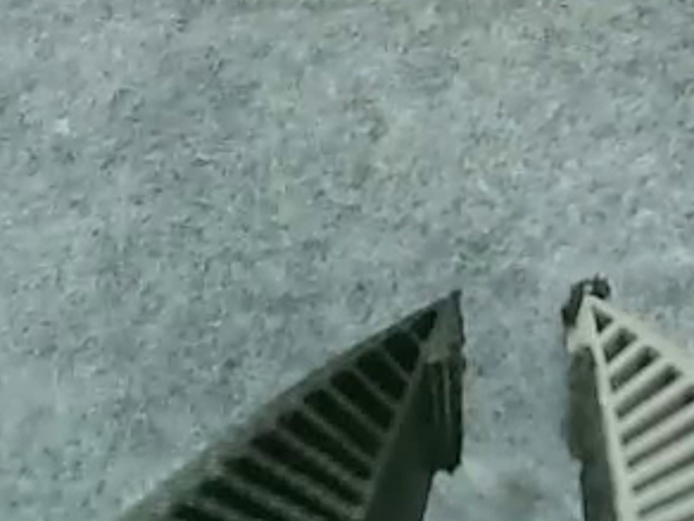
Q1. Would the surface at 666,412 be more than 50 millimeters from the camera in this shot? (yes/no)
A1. Yes.

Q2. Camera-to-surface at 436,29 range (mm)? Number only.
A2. 199

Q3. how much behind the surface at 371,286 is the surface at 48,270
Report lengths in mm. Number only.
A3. 34

